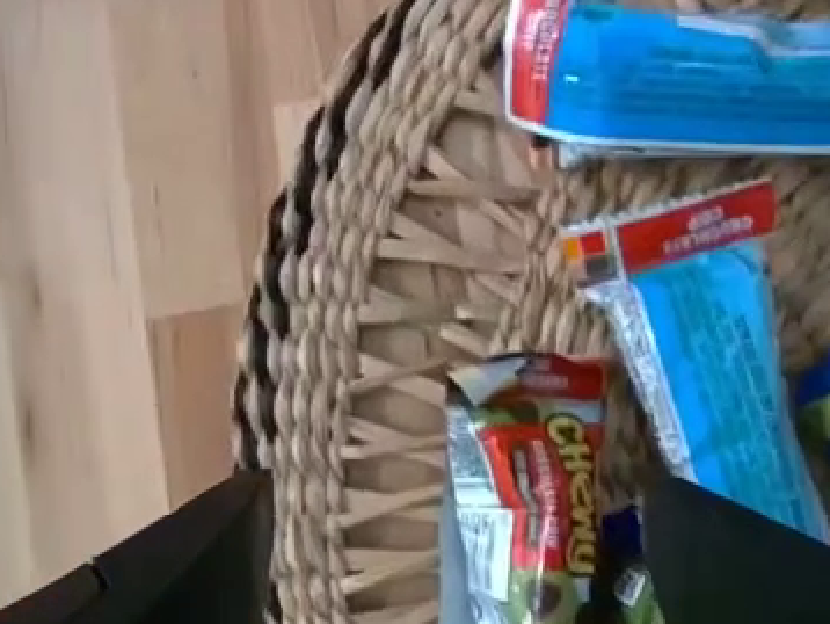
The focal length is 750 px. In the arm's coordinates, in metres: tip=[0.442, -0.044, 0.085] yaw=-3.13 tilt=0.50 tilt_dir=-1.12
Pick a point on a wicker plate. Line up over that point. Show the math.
Wicker plate: at (409, 274)
Spot straight below the gripper: (509, 498)
Gap right in the image ≈ -0.027 m
Gap up in the image ≈ 0.055 m
Image right, in the arm's axes = (cos(yaw), sin(yaw)) = (cos(-3.13), sin(-3.13)) = (-1.000, -0.012)
Image up, in the arm's axes = (-sin(yaw), cos(yaw)) = (0.012, -1.000)
Move = gap right × image right + gap up × image up = -0.027 × (-1.000, -0.012) + 0.055 × (0.012, -1.000) = (0.028, -0.055) m
Target = tip + move = (0.442, -0.044) + (0.028, -0.055) = (0.470, -0.099) m
Length of the move = √(0.028² + (-0.055)²) = 0.062 m
Lined up to begin with (within 0.02 m)? 0.062 ≥ 0.02, so no
